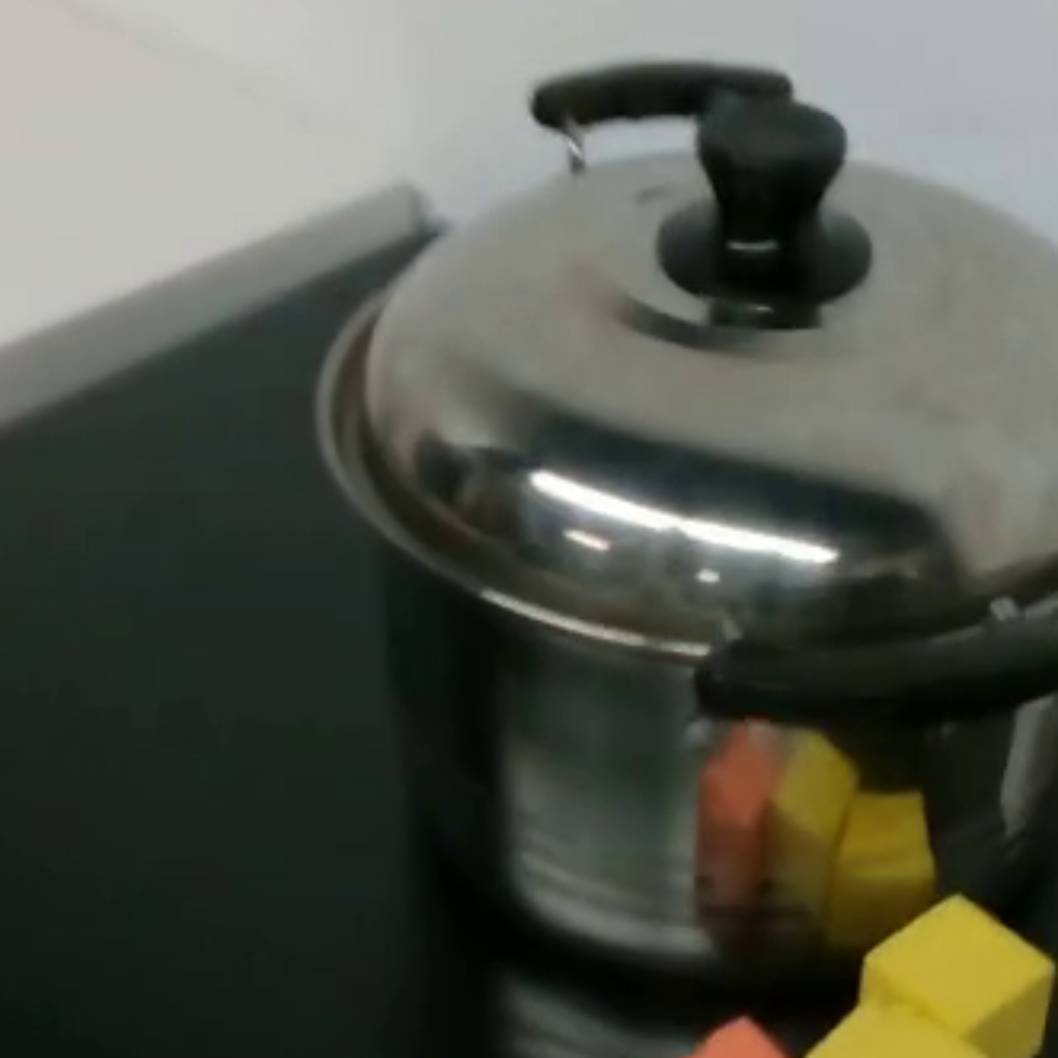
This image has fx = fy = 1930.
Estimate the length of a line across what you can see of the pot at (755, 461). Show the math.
True size ≈ 22.7 cm
Opposite edges: (503, 897), (944, 189)
Size in the image = sqrt((944 - 503)^2 + (897 - 189)^2) = 834 px
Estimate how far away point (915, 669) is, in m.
0.435
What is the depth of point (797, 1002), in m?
0.524
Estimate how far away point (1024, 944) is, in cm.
49.9
